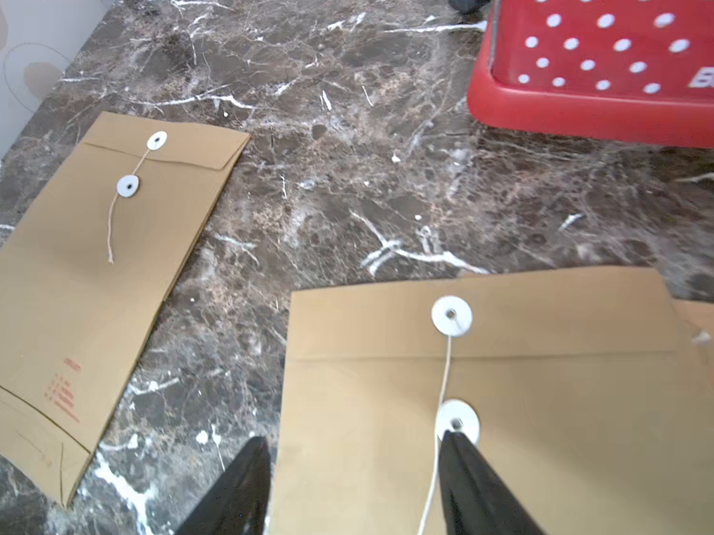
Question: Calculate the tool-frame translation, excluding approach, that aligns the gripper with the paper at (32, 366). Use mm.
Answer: 310 mm left / 125 mm down.

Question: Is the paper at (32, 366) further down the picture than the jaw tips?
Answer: No.

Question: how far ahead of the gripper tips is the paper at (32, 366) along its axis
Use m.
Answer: 0.167 m.

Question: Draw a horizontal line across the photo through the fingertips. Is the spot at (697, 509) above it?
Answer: No.

